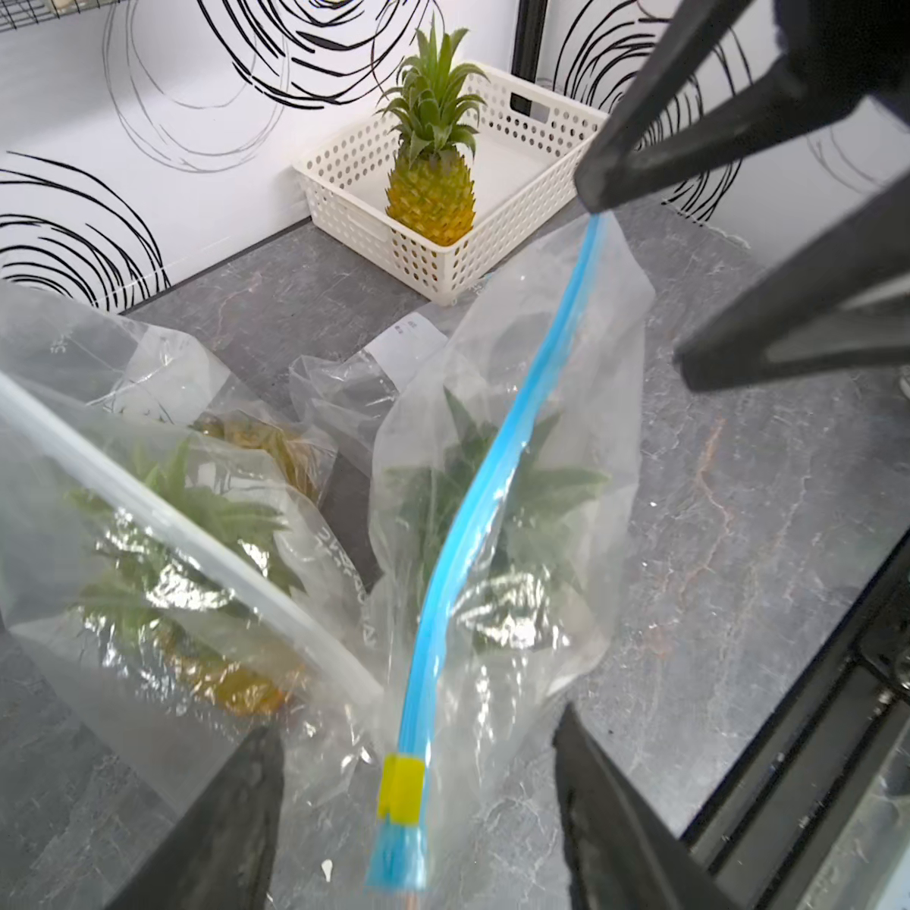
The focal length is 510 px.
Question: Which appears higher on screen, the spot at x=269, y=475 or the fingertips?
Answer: the spot at x=269, y=475

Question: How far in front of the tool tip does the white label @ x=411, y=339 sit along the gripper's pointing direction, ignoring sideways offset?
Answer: 0.431 m

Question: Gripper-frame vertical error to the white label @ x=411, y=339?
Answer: down by 0.038 m

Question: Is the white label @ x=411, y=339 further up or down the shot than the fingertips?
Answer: up

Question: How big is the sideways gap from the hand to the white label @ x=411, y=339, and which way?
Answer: left by 0.002 m

